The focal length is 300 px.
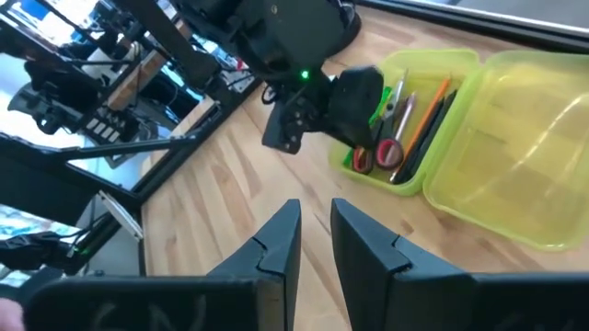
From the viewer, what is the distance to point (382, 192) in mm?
403

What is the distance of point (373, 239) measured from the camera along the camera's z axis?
0.074 metres

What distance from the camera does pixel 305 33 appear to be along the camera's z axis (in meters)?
0.251

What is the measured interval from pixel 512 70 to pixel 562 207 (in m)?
0.177

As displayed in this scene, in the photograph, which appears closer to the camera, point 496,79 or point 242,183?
point 496,79

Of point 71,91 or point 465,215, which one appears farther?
point 71,91

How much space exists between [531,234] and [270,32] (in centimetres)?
30.7

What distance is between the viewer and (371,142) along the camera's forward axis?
398 mm

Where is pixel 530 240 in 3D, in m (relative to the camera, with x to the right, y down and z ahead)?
(0.228, 0.073, 0.284)

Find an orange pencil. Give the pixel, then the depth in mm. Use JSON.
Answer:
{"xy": [430, 109], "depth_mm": 412}

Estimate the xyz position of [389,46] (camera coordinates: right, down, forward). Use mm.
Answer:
(174, -211, 537)

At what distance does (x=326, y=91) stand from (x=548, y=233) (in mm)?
256

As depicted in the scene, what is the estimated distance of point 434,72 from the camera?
17.64 inches

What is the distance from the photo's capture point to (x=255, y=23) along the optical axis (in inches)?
10.50

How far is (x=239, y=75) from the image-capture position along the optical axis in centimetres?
75.1

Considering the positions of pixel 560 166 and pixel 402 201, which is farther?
pixel 402 201

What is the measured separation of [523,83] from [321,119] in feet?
0.824

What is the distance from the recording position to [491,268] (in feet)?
0.956
